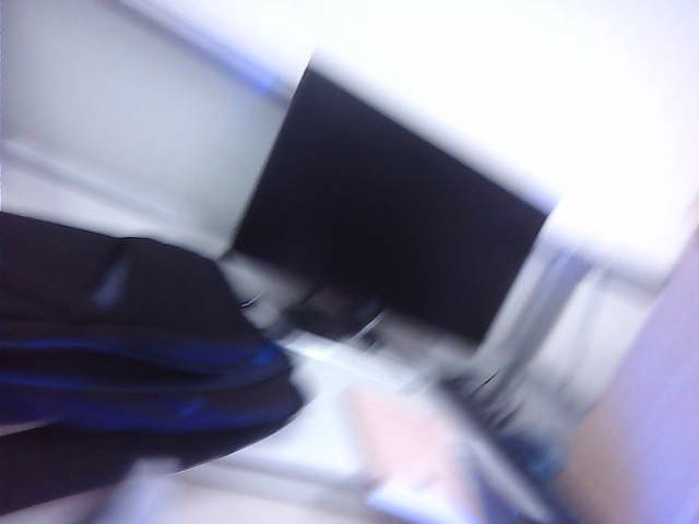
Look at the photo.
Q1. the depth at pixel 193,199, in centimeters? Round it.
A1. 86

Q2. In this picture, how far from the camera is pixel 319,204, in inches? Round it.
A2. 31

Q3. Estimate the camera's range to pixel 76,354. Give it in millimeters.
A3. 359

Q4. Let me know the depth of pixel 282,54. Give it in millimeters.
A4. 825

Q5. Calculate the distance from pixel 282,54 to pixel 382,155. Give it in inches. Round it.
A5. 9

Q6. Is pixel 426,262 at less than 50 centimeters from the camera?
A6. nope

